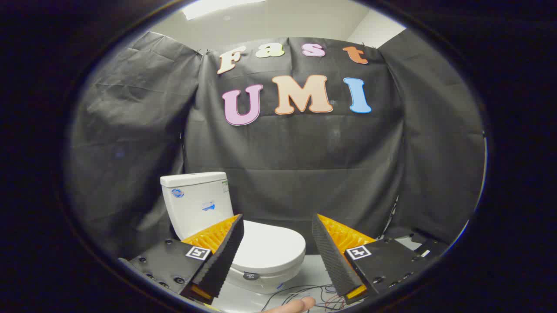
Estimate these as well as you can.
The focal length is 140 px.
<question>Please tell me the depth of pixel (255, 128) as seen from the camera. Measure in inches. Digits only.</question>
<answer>34.3</answer>
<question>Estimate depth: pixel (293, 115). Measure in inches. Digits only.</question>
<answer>32.7</answer>
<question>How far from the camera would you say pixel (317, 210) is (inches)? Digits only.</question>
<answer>34.1</answer>
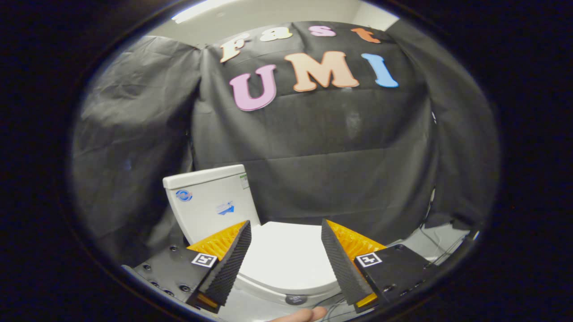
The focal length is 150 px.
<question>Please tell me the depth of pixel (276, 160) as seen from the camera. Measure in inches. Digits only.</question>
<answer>30.5</answer>
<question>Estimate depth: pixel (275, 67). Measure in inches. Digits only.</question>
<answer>25.8</answer>
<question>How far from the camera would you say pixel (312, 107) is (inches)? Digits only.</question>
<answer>27.2</answer>
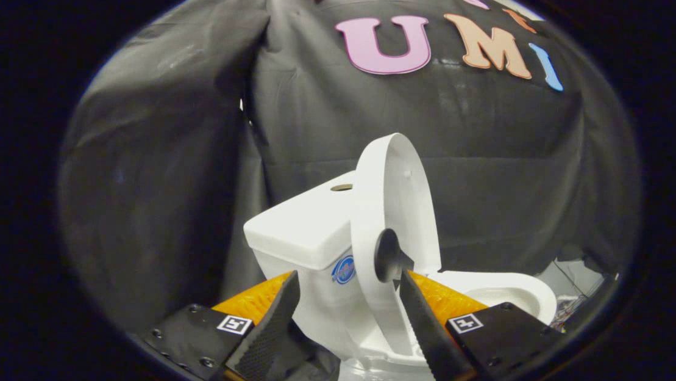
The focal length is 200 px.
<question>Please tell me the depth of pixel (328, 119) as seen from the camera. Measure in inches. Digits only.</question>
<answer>23.5</answer>
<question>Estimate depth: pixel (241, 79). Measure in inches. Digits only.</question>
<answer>19.4</answer>
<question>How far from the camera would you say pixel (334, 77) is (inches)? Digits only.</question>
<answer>21.7</answer>
